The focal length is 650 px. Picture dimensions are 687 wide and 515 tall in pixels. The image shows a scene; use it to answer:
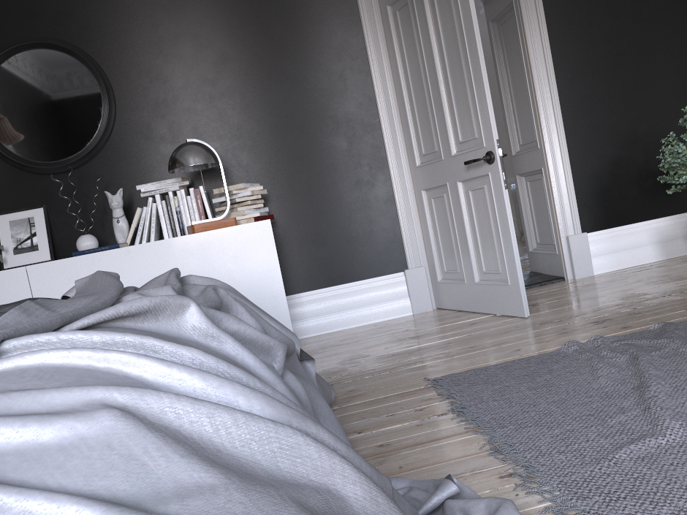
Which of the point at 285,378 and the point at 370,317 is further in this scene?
the point at 370,317

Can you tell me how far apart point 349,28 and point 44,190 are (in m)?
2.43

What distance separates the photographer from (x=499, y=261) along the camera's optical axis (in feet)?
13.2

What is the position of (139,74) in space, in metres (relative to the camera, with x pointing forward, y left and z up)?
(4.55, 1.42, 1.27)

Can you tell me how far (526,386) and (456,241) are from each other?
2002mm

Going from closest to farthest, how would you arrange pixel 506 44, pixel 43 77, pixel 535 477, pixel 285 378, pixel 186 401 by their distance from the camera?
1. pixel 186 401
2. pixel 535 477
3. pixel 285 378
4. pixel 43 77
5. pixel 506 44

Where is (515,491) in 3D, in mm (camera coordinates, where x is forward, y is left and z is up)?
(1714, -458, -623)

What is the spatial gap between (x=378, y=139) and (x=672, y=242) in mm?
2461

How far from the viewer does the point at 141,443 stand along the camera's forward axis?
34.8 inches

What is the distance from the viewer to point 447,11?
4.02 meters

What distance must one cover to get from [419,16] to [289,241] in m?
1.78

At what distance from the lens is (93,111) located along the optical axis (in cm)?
450

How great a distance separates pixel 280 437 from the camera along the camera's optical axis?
103cm

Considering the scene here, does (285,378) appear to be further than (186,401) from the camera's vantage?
Yes

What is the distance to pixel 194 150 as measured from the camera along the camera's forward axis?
396 cm

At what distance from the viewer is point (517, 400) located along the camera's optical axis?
7.90 ft

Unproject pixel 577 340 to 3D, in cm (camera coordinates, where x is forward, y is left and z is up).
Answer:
(313, -114, -41)

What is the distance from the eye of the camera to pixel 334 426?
6.87ft

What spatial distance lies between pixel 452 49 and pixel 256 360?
3010mm

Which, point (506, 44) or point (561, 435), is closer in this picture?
point (561, 435)

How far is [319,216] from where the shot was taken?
4741mm

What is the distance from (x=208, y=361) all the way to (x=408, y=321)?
3.42 meters

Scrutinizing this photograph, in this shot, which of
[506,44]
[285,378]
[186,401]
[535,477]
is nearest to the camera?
[186,401]
